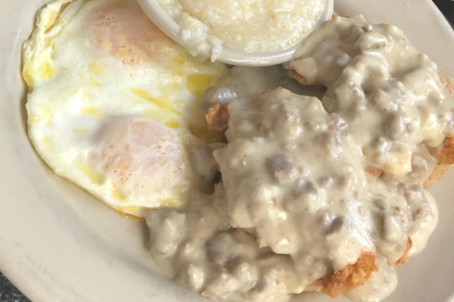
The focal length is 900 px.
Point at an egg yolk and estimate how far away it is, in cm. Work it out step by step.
Position in the image: (143, 159)
Edges: (101, 127), (184, 191)
Size in the image = sqrt((184 - 101)^2 + (191 - 127)^2) = 105 px
Real size ≈ 4.8 cm
Depth = focal length * real size / size in the image = 900 * 4.8 / 105 = 41.1 cm
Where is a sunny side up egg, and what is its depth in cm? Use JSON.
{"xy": [114, 101], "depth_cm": 41.5}
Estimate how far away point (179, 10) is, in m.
0.426
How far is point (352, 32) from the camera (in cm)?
44.4
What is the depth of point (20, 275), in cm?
36.1
